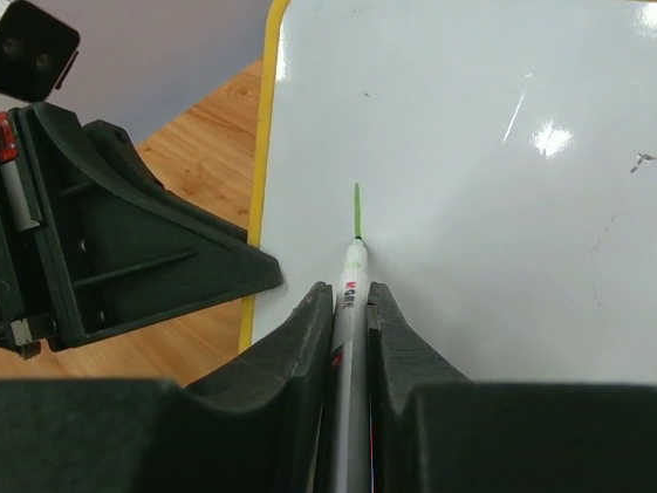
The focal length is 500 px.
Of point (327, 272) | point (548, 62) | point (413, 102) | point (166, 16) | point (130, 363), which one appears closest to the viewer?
point (548, 62)

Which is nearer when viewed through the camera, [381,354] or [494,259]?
[381,354]

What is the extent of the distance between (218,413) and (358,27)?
0.505 feet

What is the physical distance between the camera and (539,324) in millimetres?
170

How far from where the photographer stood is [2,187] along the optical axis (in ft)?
0.675

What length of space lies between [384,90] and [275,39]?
0.149ft

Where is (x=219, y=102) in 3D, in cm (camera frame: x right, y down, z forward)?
(-12.1, -16.2, 57.1)

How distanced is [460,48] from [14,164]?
0.568 feet

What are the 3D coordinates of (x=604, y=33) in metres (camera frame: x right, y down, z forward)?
(0.082, -0.063, 0.140)

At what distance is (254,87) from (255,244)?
1.337 feet

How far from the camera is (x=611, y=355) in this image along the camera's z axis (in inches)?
6.37

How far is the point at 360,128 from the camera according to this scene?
17.9 centimetres

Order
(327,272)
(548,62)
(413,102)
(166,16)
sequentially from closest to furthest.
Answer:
1. (548,62)
2. (413,102)
3. (327,272)
4. (166,16)

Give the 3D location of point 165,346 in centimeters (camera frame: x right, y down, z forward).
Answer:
(-12.2, 7.5, 39.6)

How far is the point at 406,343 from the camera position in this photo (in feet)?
0.324

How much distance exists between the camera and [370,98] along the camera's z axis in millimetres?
174

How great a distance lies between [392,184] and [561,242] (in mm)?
61

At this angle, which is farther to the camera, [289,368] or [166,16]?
[166,16]

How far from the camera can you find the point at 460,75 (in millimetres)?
159

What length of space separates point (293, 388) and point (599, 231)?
12.1 centimetres

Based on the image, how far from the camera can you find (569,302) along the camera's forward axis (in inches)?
6.43

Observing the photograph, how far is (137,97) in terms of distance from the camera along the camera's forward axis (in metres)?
0.578

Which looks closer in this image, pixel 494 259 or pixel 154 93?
pixel 494 259
